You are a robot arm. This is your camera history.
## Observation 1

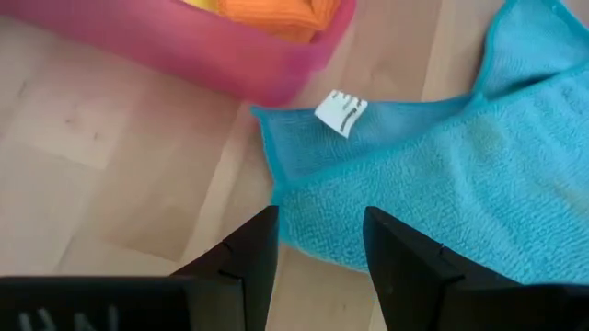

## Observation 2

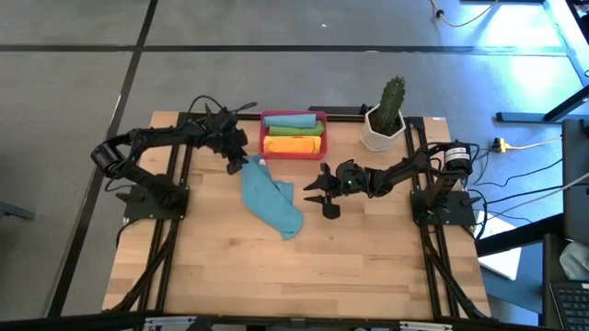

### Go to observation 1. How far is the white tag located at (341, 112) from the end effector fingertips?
My estimate: 66 millimeters.

